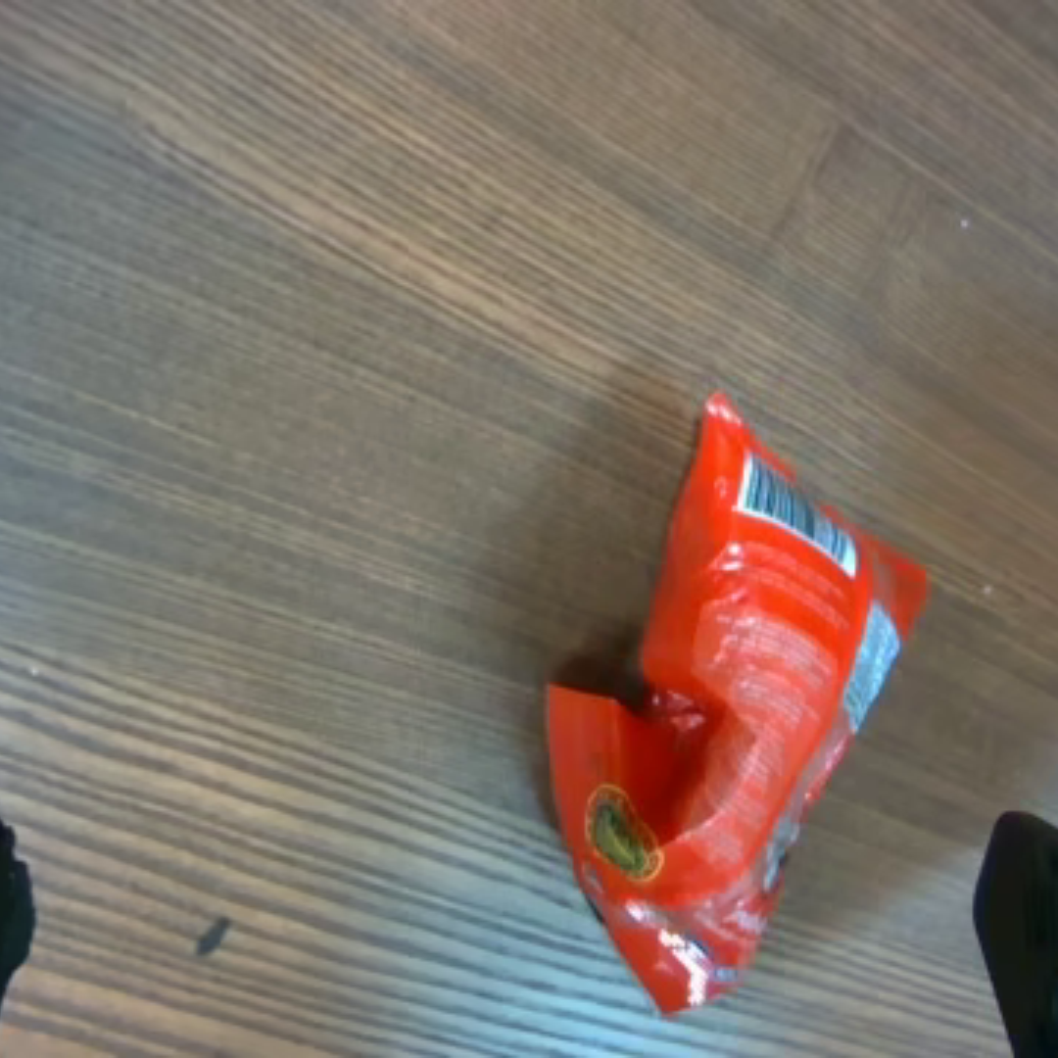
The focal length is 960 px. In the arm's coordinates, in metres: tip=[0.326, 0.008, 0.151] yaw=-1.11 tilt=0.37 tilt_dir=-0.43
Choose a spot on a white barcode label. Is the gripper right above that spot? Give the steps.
White barcode label: at (774, 501)
Where the gripper would land: (322, 520)
Error right in the picture ~ 0.114 m
Error up in the picture ~ 0.006 m
Picture right, in the arm's axes = (cos(yaw), sin(yaw)) = (cos(-1.11), sin(-1.11)) = (0.445, -0.896)
Picture up, in the arm's axes = (-sin(yaw), cos(yaw)) = (0.896, 0.445)
Move = error right * picture right + error up * picture up = 0.114 * (0.445, -0.896) + 0.006 * (0.896, 0.445) = (0.056, -0.099) m
New position = tip + move = (0.326, 0.008) + (0.056, -0.099) = (0.382, -0.091) m
Length of the move = sqrt(0.056**2 + (-0.099)**2) = 0.114 m
Lined up (within 0.02 m)? 0.114 >= 0.02, so no
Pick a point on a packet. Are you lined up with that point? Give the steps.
Packet: at (786, 601)
Where the gripper would land: (322, 520)
Error right in the picture ~ 0.112 m
Error up in the picture ~ -0.018 m
Picture right, in the arm's axes = (cos(yaw), sin(yaw)) = (cos(-1.11), sin(-1.11)) = (0.445, -0.896)
Picture up, in the arm's axes = (-sin(yaw), cos(yaw)) = (0.896, 0.445)
Move = error right * picture right + error up * picture up = 0.112 * (0.445, -0.896) + (-0.018) * (0.896, 0.445) = (0.034, -0.108) m
New position = tip + move = (0.326, 0.008) + (0.034, -0.108) = (0.360, -0.100) m
Length of the move = sqrt(0.034**2 + (-0.108)**2) = 0.113 m
Lined up (within 0.02 m)? 0.113 >= 0.02, so no
